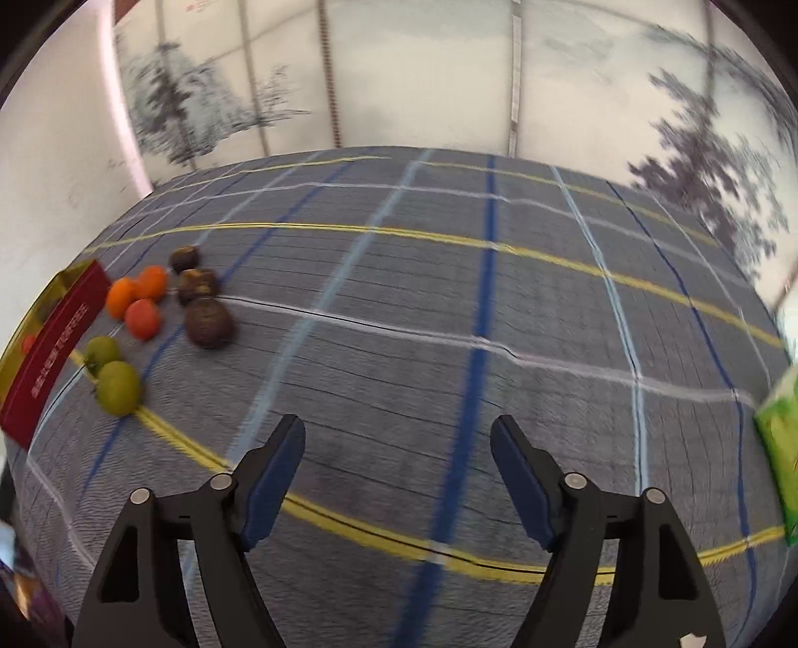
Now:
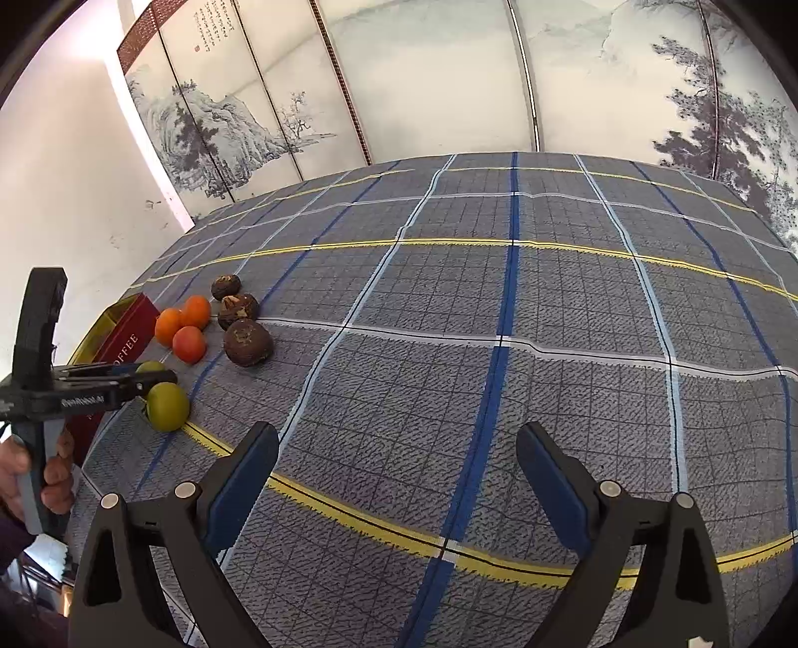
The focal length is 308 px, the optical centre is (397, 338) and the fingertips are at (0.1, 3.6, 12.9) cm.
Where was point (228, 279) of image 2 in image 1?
[188, 251]
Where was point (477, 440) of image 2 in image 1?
[457, 441]
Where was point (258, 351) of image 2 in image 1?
[220, 333]
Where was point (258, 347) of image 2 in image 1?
[220, 328]
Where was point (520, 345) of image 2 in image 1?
[496, 348]
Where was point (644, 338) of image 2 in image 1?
[612, 352]
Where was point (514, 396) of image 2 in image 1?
[491, 399]
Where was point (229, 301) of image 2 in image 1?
[189, 275]
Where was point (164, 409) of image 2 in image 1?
[117, 391]
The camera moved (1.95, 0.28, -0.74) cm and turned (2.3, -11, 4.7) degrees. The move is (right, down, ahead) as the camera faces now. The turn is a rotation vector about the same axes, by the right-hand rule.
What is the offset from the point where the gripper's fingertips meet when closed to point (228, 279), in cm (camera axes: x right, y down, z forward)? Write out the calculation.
Match in image 1: (188, 251)
Lens distortion: too large to triangulate
Estimated depth ≈ 28.7 cm
Right of the camera ≈ -18.0 cm
Down from the camera ≈ -6.3 cm
Offset = (right, down, depth) - fingertips = (-18.0, -6.3, 28.7) - (0.1, 3.6, 12.9) = (-18.1, -9.9, 15.8) cm
Between the fingers? no
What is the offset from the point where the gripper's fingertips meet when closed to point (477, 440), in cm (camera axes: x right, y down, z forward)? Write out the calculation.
Match in image 1: (457, 441)
Lens distortion: small
With the camera's turn undone = (457, 441) rotated by (-2.3, 11, -4.7) degrees = (533, 454)
Parallax in x = 533 - 477 = 56 px
Pixels from centre = 533 - 397 = 136 px
Depth = (focal length × move right - pixels from centre × move ahead) / parallax = (308 × 1.95 - 136 × (-0.74)) / 56 = (600.6 - (-100.64)) / 56 = 701.24 / 56 = 12.5 cm
Right of the camera ≈ 3.5 cm
Down from the camera ≈ 4.4 cm
Offset = (right, down, depth) - fingertips = (3.5, 4.4, 12.5) - (0.1, 3.6, 12.9) = (3.4, 0.8, -0.4) cm
Between the fingers? maybe
